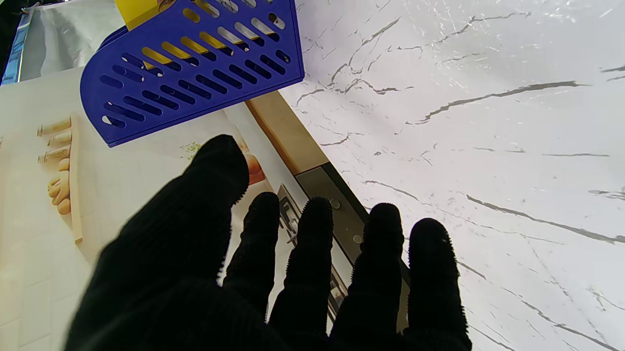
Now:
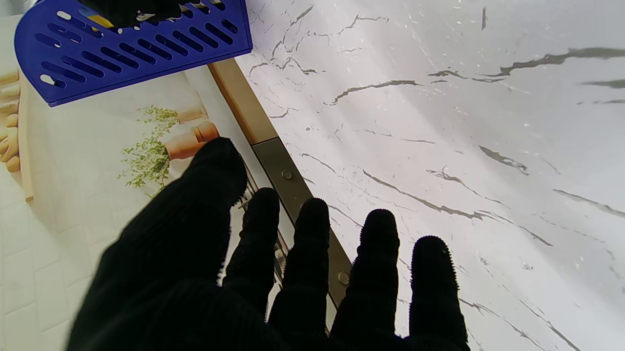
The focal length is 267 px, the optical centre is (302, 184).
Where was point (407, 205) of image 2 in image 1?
[546, 236]
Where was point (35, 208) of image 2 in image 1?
[84, 251]
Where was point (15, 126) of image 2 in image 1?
[67, 169]
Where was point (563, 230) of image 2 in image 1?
out of view
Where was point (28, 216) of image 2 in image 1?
[77, 259]
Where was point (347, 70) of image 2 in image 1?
[450, 81]
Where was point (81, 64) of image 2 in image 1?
[141, 103]
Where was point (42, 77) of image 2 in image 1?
[103, 118]
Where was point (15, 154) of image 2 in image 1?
[66, 196]
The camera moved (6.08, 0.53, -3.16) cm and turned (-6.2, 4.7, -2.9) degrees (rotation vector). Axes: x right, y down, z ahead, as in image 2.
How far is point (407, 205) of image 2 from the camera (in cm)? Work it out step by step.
In image 1: (546, 236)
Lens distortion: small
With the camera's turn undone = (546, 236) rotated by (6.2, -4.7, 2.9) degrees = (503, 215)
Shift in x = 503 - 407 = 96 px
Pixels from centre = 503 - 302 = 201 px
Depth = (focal length * move right - pixels from centre * move ahead) / shift = (267 * 6.08 - 201 * (-3.16)) / 96 = (1623.36 - (-635.16)) / 96 = 2258.52 / 96 = 23.5 cm
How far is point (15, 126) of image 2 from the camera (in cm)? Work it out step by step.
In image 1: (67, 169)
Lens distortion: small
With the camera's turn undone = (67, 169) rotated by (6.2, -4.7, 2.9) degrees = (23, 124)
Shift in x = 23 - 15 = 8 px, too small to triangulate
Estimated depth: about 66.0 cm
